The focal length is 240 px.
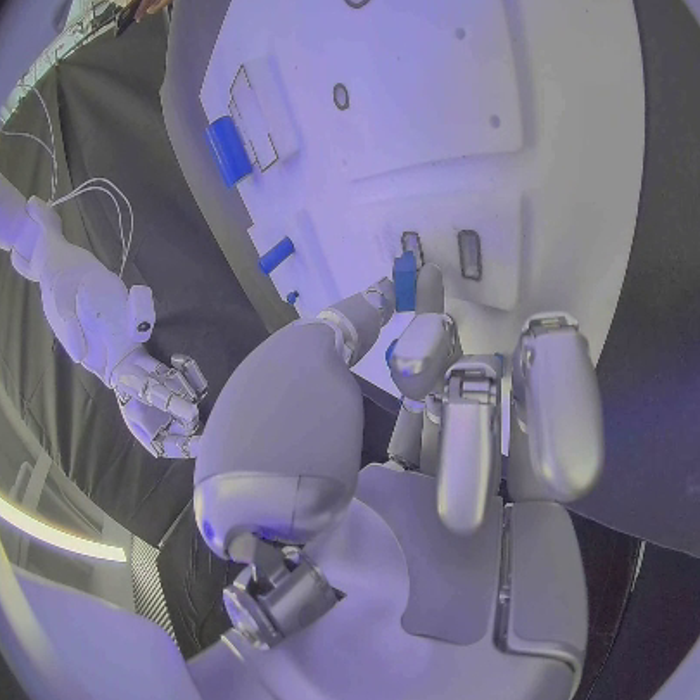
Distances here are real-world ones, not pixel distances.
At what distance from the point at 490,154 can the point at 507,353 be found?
0.342ft

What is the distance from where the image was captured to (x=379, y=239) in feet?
0.494

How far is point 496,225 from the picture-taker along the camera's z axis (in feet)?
0.283

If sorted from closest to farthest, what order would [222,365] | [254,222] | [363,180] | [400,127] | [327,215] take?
[400,127], [363,180], [327,215], [254,222], [222,365]

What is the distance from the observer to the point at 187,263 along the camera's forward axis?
914mm

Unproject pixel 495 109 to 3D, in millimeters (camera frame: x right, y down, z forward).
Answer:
(53, -73, 58)

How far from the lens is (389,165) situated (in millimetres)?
108

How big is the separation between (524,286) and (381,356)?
0.617 ft

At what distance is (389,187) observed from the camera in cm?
12.4

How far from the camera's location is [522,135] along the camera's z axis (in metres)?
0.057

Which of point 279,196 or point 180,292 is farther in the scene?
point 180,292

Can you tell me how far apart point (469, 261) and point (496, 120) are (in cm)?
6.0

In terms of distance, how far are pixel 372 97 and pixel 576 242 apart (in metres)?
0.112

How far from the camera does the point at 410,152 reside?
3.76 inches

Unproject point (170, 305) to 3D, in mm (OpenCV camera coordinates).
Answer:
(-834, -153, 905)

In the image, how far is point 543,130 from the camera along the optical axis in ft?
0.173

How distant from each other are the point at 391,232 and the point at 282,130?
10.8 cm

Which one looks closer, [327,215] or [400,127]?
[400,127]

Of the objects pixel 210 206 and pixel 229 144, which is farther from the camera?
pixel 210 206

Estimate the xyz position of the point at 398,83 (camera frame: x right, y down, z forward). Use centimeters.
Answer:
(1.9, -9.6, 7.7)

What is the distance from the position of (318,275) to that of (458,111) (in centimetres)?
18.7

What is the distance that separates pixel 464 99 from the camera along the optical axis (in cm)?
6.4

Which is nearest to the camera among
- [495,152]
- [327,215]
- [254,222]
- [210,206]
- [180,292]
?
[495,152]
